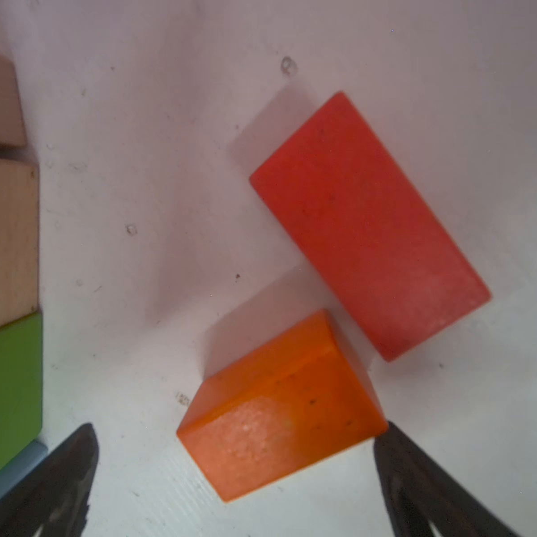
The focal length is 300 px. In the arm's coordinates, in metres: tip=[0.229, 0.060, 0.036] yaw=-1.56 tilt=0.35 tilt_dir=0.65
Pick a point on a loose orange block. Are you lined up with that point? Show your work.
Loose orange block: pixel (280, 408)
Spot straight below the gripper: (242, 434)
Gap right in the picture ≈ 0.011 m
Gap up in the picture ≈ 0.011 m
Picture right, in the arm's axes = (cos(yaw), sin(yaw)) = (cos(-1.56), sin(-1.56)) = (0.011, -1.000)
Picture up, in the arm's axes = (-sin(yaw), cos(yaw)) = (1.000, 0.011)
Move = gap right × picture right + gap up × picture up = 0.011 × (0.011, -1.000) + 0.011 × (1.000, 0.011) = (0.011, -0.011) m
New position = tip + move = (0.229, 0.060) + (0.011, -0.011) = (0.240, 0.049) m
Length of the move = √(0.011² + (-0.011)²) = 0.016 m
Lined up (within 0.02 m)? 0.016 < 0.02, so yes
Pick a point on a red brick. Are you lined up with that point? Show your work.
Red brick: pixel (368, 227)
Spot straight below the gripper: (242, 434)
Gap right in the picture ≈ 0.033 m
Gap up in the picture ≈ 0.064 m
Picture right, in the arm's axes = (cos(yaw), sin(yaw)) = (cos(-1.56), sin(-1.56)) = (0.011, -1.000)
Picture up, in the arm's axes = (-sin(yaw), cos(yaw)) = (1.000, 0.011)
Move = gap right × picture right + gap up × picture up = 0.033 × (0.011, -1.000) + 0.064 × (1.000, 0.011) = (0.064, -0.032) m
New position = tip + move = (0.229, 0.060) + (0.064, -0.032) = (0.293, 0.028) m
Length of the move = √(0.064² + (-0.032)²) = 0.072 m
Lined up (within 0.02 m)? 0.072 ≥ 0.02, so no
